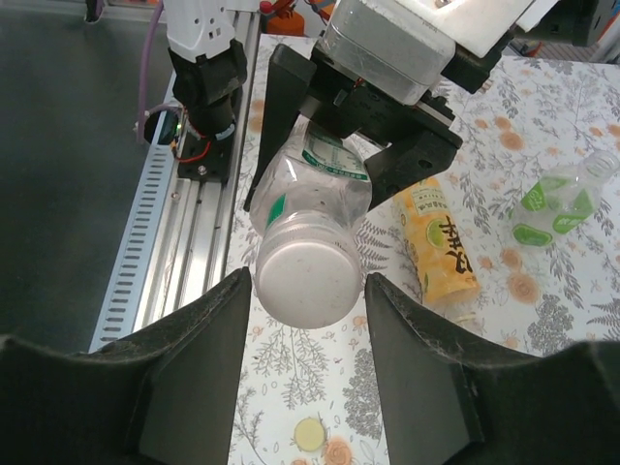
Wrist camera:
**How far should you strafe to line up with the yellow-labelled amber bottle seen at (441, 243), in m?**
0.150 to the right

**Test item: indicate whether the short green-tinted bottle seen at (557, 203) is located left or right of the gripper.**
right

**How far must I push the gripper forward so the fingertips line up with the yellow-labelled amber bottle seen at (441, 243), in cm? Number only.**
19.1

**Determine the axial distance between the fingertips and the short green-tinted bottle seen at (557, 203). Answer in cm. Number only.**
22.0

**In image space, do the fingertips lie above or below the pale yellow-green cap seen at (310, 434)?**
above

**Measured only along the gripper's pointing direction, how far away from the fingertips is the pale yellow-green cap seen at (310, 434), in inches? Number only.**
0.4

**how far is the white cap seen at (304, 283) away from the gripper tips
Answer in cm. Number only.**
1.2

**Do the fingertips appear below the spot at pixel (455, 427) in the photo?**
no

